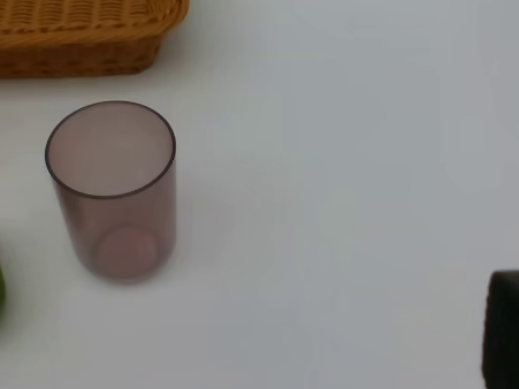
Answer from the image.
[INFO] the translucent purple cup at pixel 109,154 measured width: 0.065m
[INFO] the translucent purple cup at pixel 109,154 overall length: 0.106m
